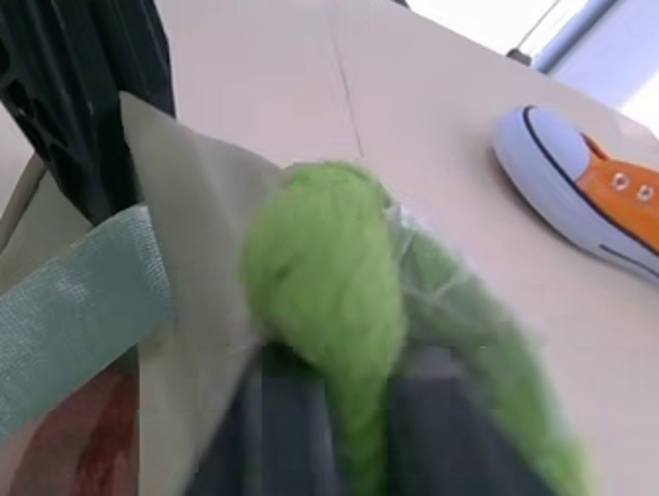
Prompt: How far off is the bright lime-green fuzzy plush keychain @ <325, 274> from whoever took this picture in cm?
Response: about 7.8 centimeters

